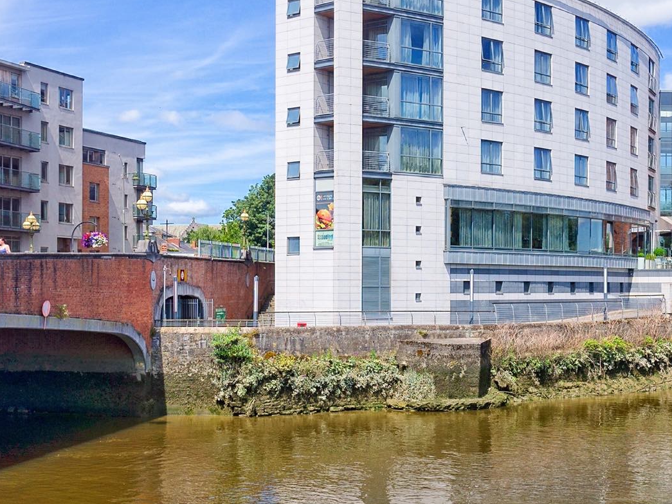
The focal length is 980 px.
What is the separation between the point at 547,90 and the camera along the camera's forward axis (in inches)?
2026

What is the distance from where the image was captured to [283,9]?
149 feet

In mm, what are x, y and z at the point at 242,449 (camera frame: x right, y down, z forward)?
(-2915, 6219, 30774)

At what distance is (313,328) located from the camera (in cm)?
3768

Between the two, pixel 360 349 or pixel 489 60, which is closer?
pixel 360 349

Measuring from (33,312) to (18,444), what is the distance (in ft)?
16.5

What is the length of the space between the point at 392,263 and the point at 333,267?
2.93 m

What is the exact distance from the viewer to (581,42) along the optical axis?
54.3 m

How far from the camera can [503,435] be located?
32.9 metres

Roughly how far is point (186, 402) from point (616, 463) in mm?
16460

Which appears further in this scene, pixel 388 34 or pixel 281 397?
pixel 388 34

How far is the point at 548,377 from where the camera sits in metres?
41.6

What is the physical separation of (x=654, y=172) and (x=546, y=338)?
91.2 ft

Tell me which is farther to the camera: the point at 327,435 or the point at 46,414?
the point at 46,414

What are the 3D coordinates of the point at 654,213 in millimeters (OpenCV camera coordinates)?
(21420, -2599, 65610)

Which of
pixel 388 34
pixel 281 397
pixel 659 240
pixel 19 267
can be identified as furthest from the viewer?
pixel 659 240

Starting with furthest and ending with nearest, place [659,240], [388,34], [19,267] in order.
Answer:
[659,240] > [388,34] > [19,267]

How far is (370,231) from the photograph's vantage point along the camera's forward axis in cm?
4374

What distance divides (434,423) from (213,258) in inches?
575

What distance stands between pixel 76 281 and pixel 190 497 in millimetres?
10962

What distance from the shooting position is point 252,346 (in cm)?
3726

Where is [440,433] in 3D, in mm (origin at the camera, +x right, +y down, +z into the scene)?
(3545, 6170, 33047)

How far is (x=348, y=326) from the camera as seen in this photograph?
127ft
